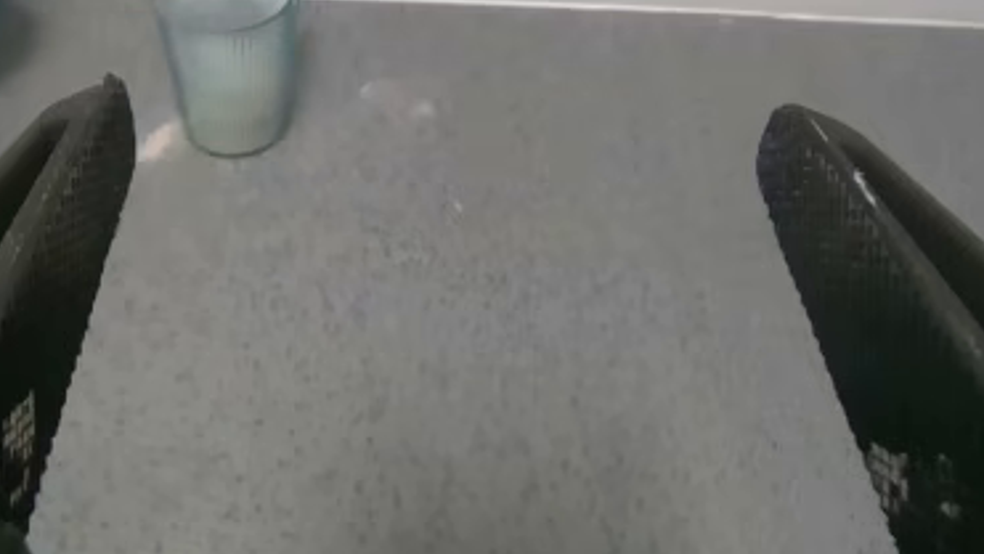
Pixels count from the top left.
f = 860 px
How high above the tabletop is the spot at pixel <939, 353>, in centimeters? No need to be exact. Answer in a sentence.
Relative to the tabletop, the height of the spot at pixel <939, 353> is 34cm.
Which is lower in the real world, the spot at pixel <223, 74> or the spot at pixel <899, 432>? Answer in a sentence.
The one that's lower is the spot at pixel <223, 74>.
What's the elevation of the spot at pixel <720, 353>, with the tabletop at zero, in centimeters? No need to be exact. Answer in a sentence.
The spot at pixel <720, 353> is 0cm above the tabletop.
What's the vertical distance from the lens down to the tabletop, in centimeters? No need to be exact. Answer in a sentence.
The lens's height over the tabletop is 40cm.
